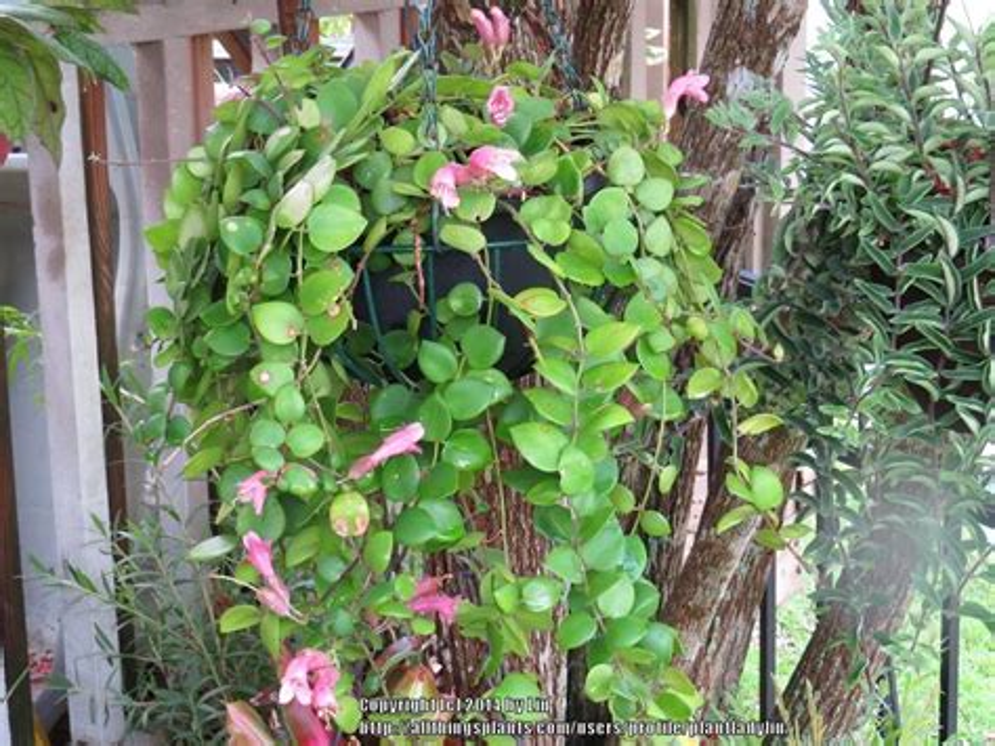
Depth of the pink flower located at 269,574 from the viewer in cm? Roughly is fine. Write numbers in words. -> One hundred sixty centimetres.
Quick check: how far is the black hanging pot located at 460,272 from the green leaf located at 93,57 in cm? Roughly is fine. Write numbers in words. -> Sixty-two centimetres.
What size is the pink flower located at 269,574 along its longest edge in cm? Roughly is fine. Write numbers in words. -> Seven centimetres.
